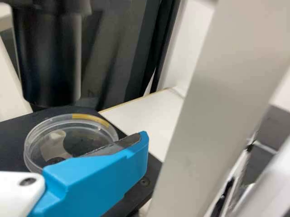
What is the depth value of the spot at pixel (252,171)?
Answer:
14.3 in
